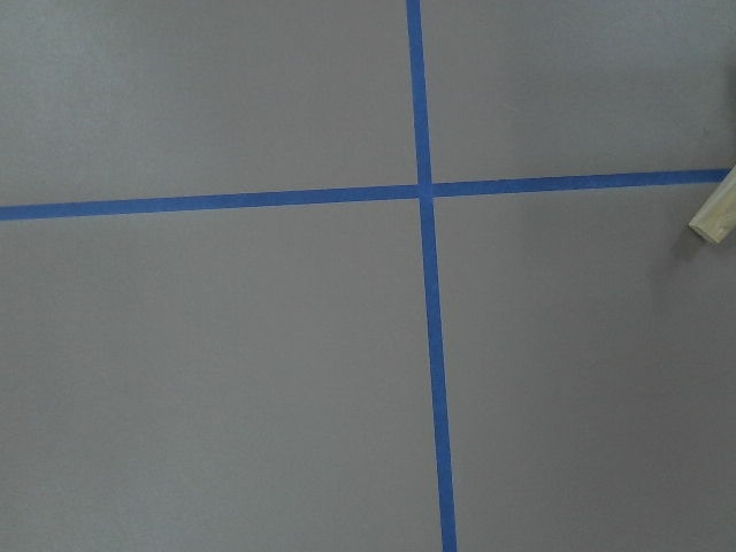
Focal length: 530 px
### How far back from the lens is point 31,62?
~38.1 cm

### At what distance from the camera does point 493,132 appear?
~37.8 cm

### Guess how far point 661,167 is from the lens.
~37.6 cm

